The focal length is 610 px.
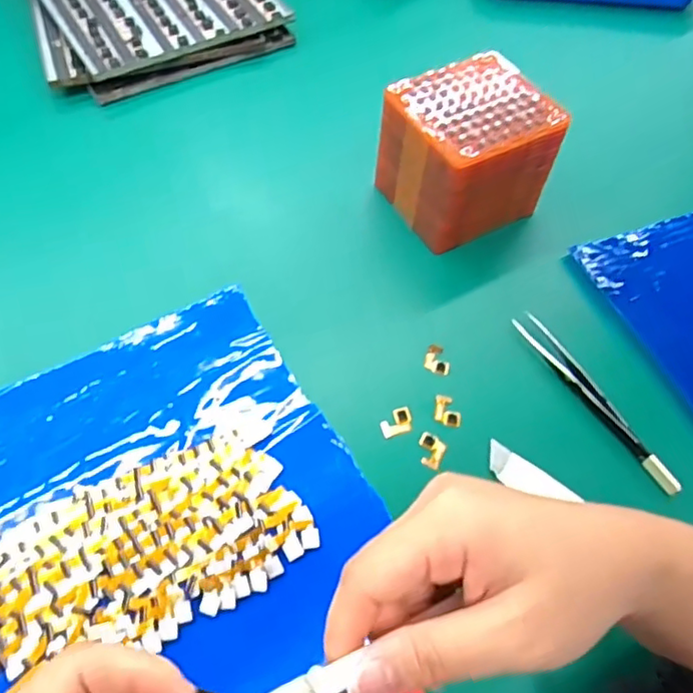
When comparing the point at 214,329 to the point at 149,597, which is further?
the point at 214,329

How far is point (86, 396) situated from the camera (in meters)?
0.35

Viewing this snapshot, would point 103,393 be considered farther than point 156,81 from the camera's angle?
No

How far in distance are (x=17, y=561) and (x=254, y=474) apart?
12.2cm

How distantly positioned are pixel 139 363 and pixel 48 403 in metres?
0.06

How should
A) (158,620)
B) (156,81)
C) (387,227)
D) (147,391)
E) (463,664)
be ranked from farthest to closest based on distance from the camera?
(156,81)
(387,227)
(147,391)
(158,620)
(463,664)

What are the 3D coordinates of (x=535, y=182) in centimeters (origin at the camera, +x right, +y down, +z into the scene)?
(12.7, -11.0, 40.7)

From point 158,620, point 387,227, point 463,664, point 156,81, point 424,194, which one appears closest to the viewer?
point 463,664

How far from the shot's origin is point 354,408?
0.35 m

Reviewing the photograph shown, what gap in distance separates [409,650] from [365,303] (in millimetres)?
243

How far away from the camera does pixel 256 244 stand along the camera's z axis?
428 millimetres

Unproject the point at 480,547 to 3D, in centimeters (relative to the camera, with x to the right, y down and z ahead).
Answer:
(4.3, 6.4, 19.4)

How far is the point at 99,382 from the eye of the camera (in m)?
0.36

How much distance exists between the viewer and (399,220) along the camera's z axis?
0.43m

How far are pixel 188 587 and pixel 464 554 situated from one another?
0.16 m

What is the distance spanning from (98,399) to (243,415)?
8.8 cm

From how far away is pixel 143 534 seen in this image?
305 millimetres

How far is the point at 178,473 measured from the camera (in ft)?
1.06

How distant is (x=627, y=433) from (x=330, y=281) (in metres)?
0.20

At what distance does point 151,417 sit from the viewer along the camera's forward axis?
344mm

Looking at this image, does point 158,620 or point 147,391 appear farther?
point 147,391

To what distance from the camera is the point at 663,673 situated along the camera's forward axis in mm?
237

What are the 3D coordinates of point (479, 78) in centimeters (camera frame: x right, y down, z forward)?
(8.6, -17.3, 39.2)
